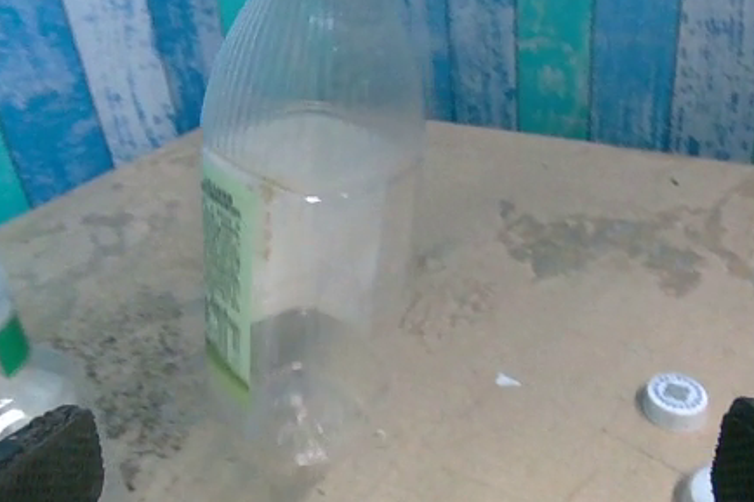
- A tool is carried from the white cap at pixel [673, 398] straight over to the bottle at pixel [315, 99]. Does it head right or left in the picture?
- Left.
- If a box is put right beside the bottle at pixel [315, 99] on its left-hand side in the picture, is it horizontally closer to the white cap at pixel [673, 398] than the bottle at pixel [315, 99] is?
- No.
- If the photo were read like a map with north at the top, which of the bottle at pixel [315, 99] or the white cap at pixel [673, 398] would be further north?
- The bottle.
